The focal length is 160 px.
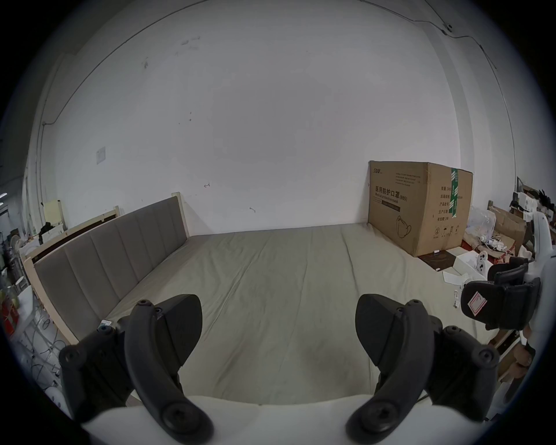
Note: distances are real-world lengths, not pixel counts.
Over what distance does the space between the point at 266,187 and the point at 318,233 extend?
1.611 ft

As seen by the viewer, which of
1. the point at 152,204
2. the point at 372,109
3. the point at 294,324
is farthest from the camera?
the point at 372,109

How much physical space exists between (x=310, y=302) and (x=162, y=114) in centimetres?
165.8

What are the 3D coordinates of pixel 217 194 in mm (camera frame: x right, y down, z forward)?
(-463, -218, 1181)

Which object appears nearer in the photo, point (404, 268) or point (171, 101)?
point (404, 268)

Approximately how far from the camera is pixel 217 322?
45.3 centimetres

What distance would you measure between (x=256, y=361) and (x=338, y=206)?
1138mm

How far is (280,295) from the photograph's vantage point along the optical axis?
0.58 m

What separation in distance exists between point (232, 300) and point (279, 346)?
0.859 ft

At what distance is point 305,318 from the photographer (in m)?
0.46

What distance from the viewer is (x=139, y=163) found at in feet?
3.52

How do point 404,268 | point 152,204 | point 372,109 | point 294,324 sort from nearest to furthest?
point 294,324
point 404,268
point 152,204
point 372,109

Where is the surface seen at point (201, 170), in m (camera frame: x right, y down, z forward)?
(-0.581, -0.400, 1.121)

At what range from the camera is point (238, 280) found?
0.67 metres

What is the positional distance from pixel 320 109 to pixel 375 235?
964 millimetres

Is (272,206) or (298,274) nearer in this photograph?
(298,274)

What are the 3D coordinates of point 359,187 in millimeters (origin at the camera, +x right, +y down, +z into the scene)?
(632, -282, 1164)

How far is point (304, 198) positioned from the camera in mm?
1196

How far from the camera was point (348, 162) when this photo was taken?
110.4 cm

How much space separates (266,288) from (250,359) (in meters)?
0.30

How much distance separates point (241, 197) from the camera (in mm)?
1191

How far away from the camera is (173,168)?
110.5cm

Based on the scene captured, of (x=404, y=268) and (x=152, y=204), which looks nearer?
(x=404, y=268)
